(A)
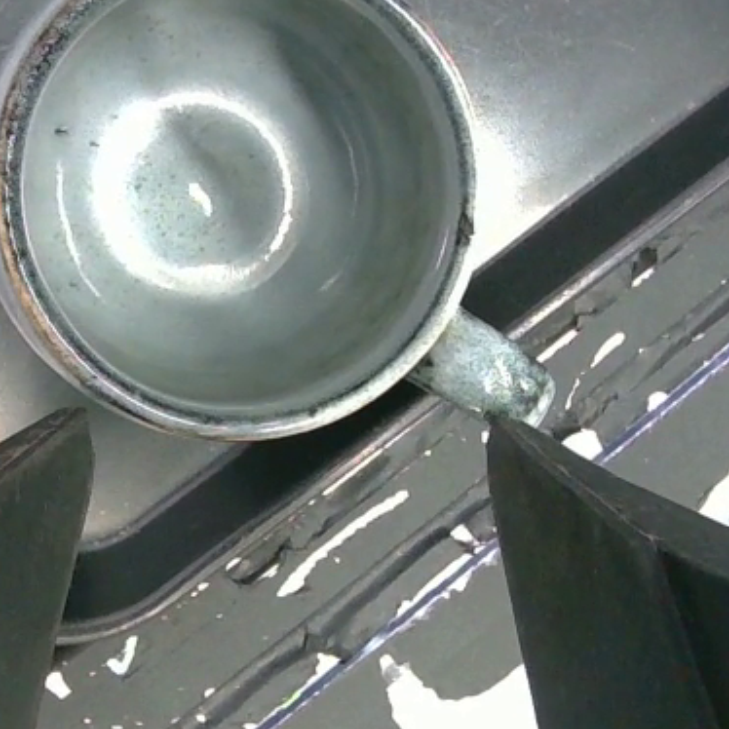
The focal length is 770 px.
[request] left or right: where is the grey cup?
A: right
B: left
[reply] B
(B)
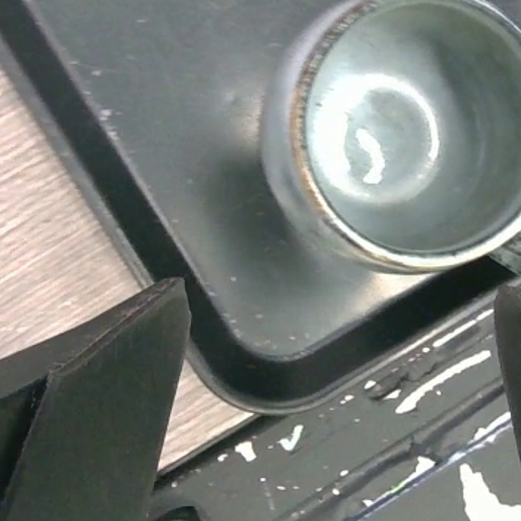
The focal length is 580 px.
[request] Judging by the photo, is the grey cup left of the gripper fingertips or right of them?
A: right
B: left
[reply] A
